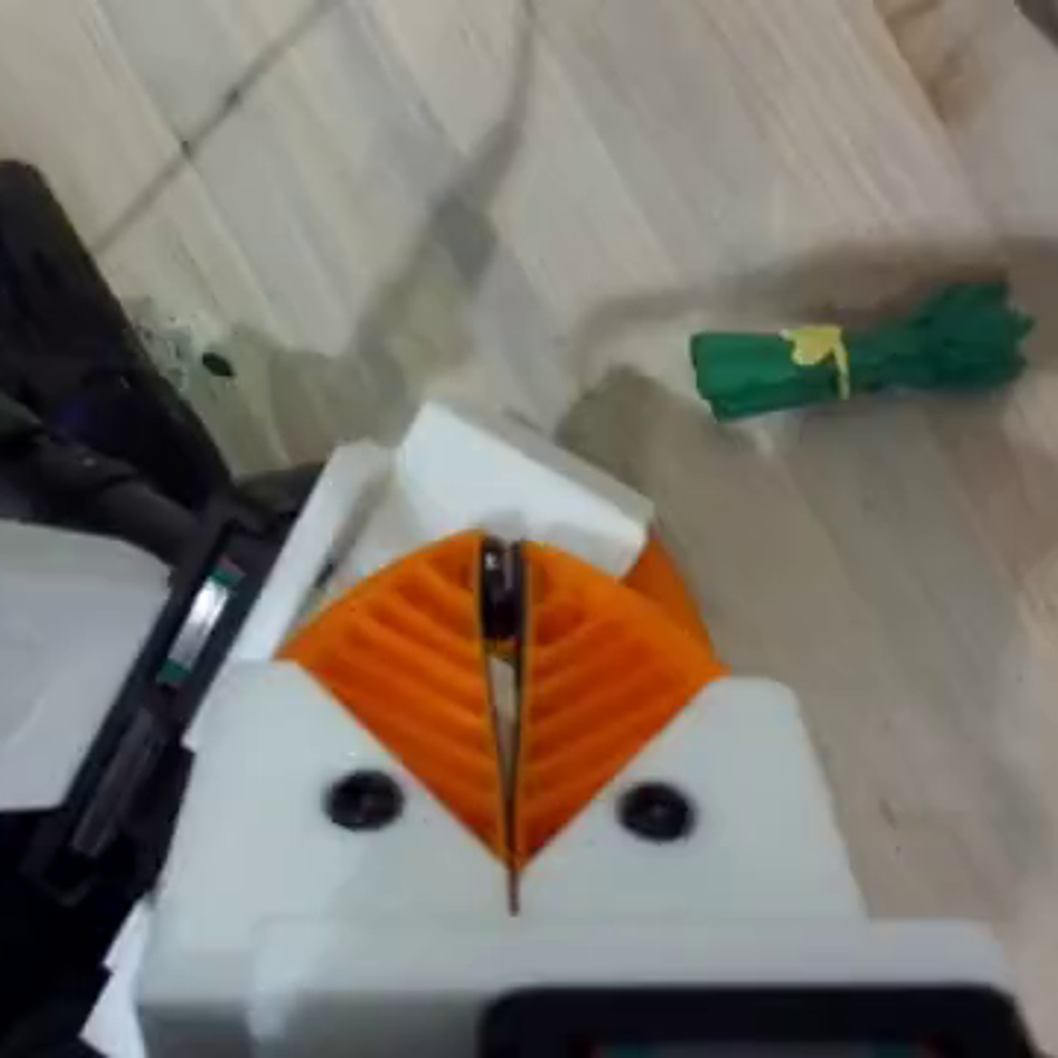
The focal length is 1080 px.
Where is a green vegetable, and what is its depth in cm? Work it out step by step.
Position in the image: (859, 360)
Opposite edges: (690, 370), (1032, 328)
Size in pixels = √((1032 − 690)² + (370 − 328)²) = 345 px
Real size ≈ 9.9 cm
Depth = focal length × real size ÷ size in pixels = 1080 × 9.9 ÷ 345 = 31.0 cm
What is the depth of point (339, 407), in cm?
40.9
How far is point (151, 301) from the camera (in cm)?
42.4
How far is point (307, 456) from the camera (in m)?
0.416
